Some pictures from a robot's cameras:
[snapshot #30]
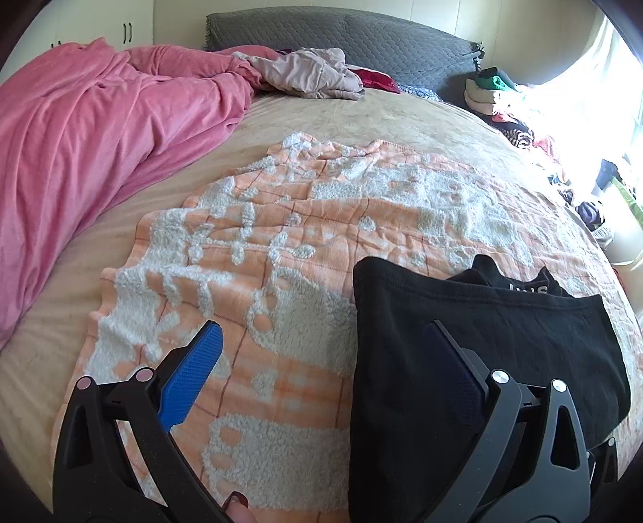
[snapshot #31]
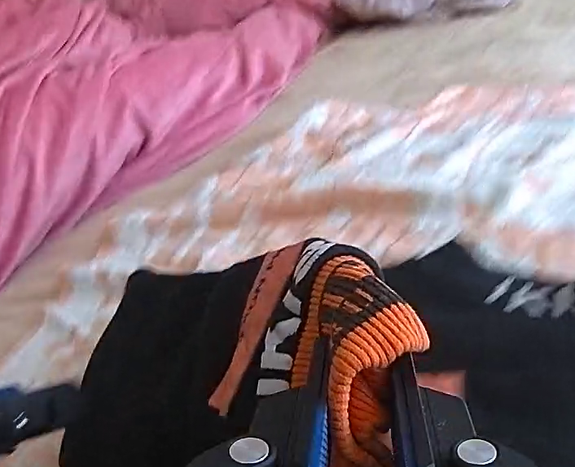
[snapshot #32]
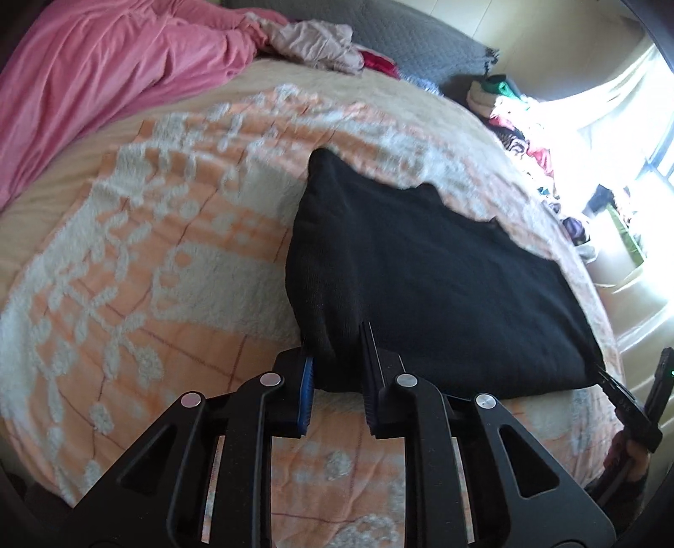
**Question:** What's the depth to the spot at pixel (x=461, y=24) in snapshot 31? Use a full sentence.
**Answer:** In camera coordinates, the spot at pixel (x=461, y=24) in snapshot 31 has a depth of 94 centimetres.

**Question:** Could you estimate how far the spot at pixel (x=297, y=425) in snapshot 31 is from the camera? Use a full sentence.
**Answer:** The spot at pixel (x=297, y=425) in snapshot 31 is at a depth of 9 centimetres.

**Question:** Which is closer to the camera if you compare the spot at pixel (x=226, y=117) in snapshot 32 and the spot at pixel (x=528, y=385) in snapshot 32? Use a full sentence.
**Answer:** In the depth comparison of the spot at pixel (x=226, y=117) in snapshot 32 and the spot at pixel (x=528, y=385) in snapshot 32, the closer one is the spot at pixel (x=528, y=385) in snapshot 32.

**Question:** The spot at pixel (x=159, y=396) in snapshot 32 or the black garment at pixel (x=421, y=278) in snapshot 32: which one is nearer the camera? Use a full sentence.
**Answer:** The spot at pixel (x=159, y=396) in snapshot 32 and the black garment at pixel (x=421, y=278) in snapshot 32 differ in depth, and the closer of them is the spot at pixel (x=159, y=396) in snapshot 32.

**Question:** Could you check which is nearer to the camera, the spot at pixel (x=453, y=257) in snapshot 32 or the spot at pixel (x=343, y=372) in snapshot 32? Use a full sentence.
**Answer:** Between the spot at pixel (x=343, y=372) in snapshot 32 and the spot at pixel (x=453, y=257) in snapshot 32, the nearer to the camera turns out to be the spot at pixel (x=343, y=372) in snapshot 32.

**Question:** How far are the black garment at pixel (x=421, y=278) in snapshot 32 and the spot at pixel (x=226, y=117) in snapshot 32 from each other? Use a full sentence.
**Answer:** The black garment at pixel (x=421, y=278) in snapshot 32 and the spot at pixel (x=226, y=117) in snapshot 32 are 29 centimetres apart.

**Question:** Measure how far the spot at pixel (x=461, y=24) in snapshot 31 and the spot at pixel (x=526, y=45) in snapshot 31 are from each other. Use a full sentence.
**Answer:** The vector from the spot at pixel (x=461, y=24) in snapshot 31 to the spot at pixel (x=526, y=45) in snapshot 31 has a length of 25 centimetres.

